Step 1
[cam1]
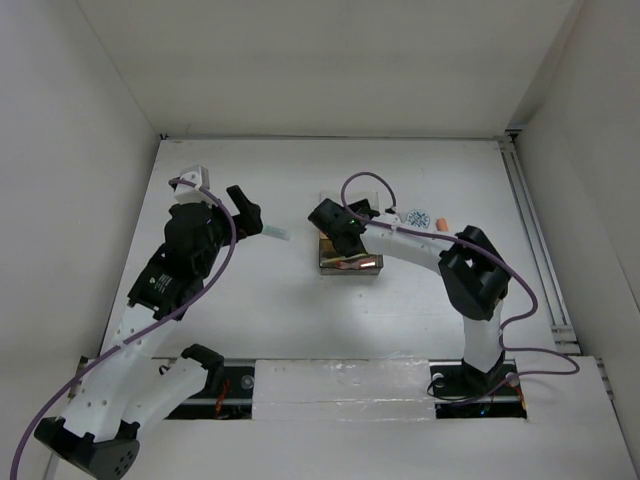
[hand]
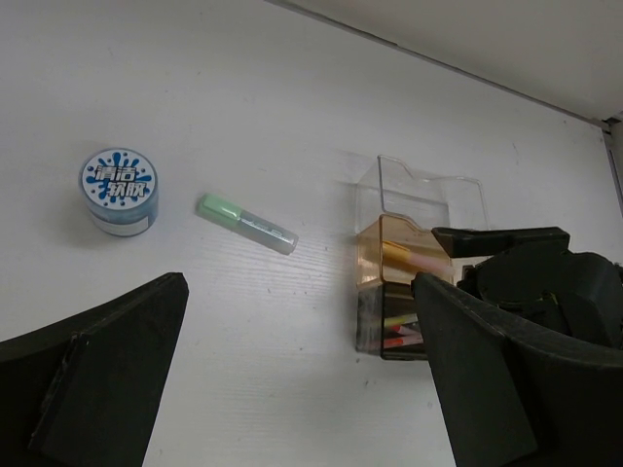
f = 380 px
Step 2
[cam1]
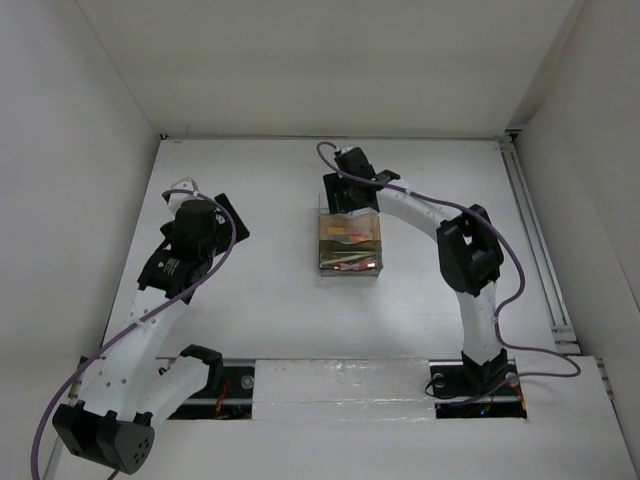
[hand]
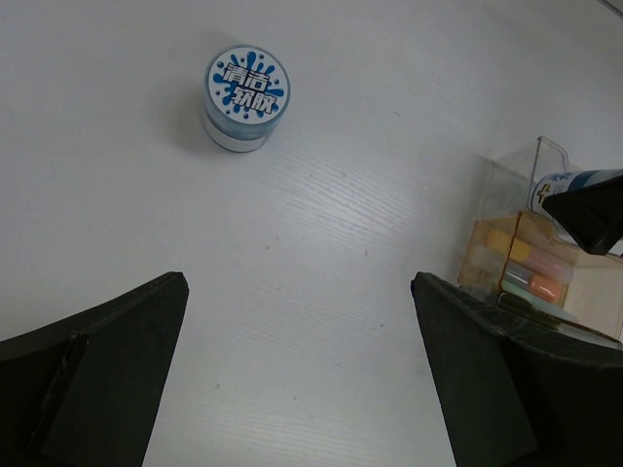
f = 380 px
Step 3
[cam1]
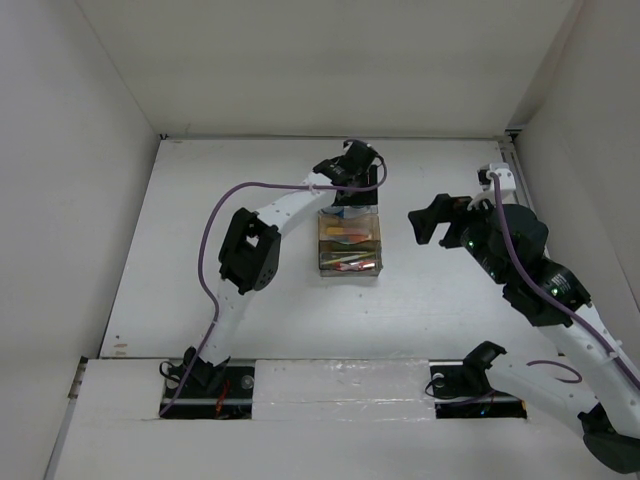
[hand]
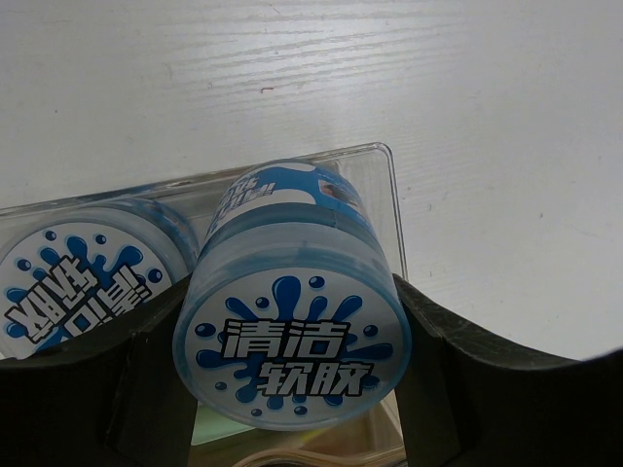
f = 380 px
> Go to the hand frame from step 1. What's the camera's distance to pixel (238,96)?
48.3 cm, roughly.
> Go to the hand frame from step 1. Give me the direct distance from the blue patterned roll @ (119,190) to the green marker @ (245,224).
They're about 13.6 cm apart.
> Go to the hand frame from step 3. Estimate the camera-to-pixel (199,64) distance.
The camera is 18.4 cm from pixel (199,64).
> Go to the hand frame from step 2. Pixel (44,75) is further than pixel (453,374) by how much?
Just about 19.3 cm.
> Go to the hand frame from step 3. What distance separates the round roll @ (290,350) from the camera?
Close to 9.7 cm.
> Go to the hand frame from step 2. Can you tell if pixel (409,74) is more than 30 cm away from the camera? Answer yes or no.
Yes
